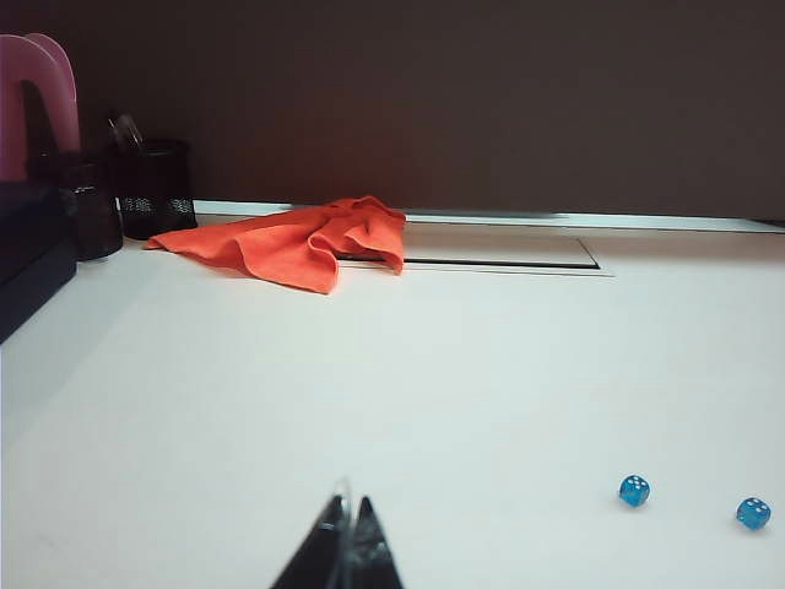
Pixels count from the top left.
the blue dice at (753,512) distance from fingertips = 291 mm
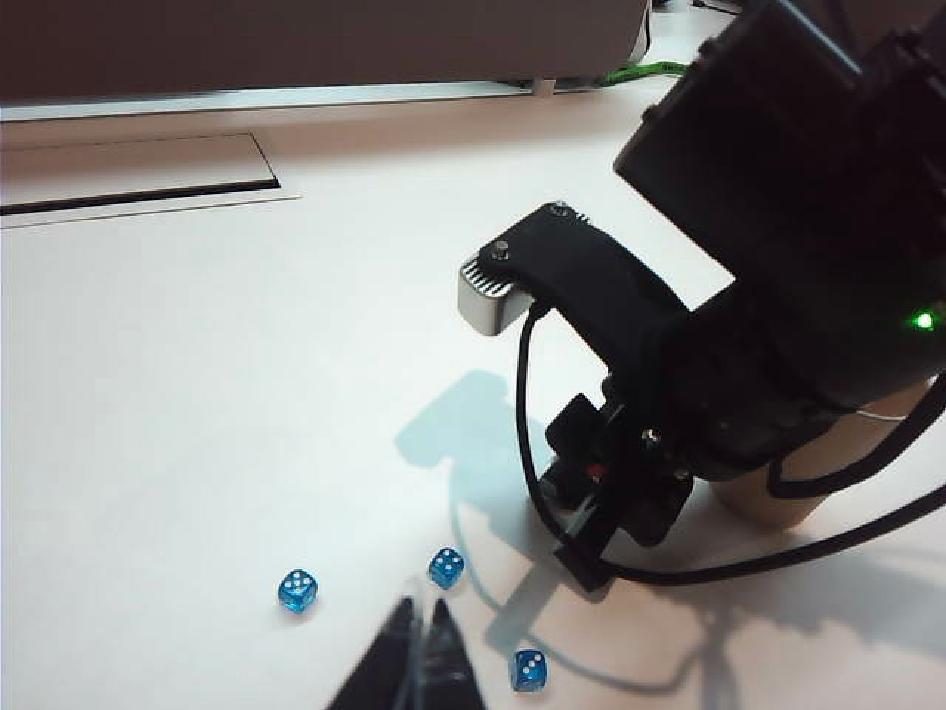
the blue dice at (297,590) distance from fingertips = 190 mm
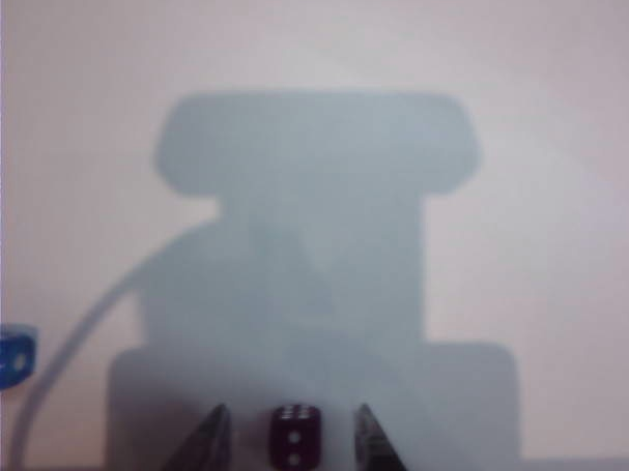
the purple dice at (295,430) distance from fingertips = 16 mm
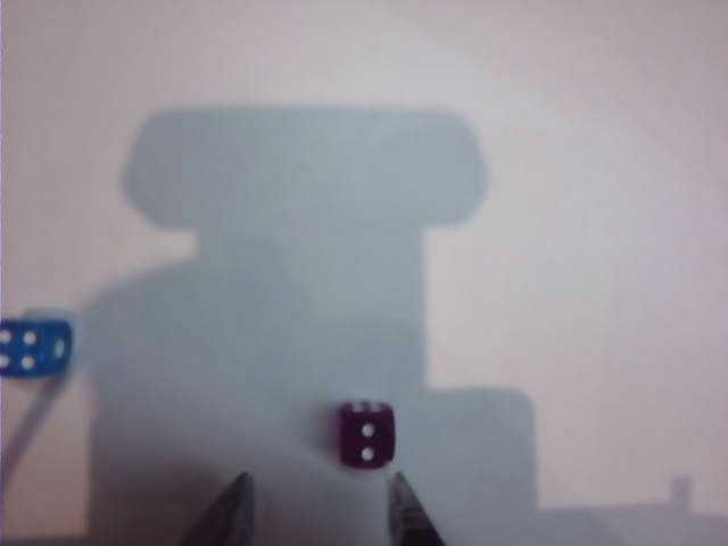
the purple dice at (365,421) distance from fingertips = 17 mm
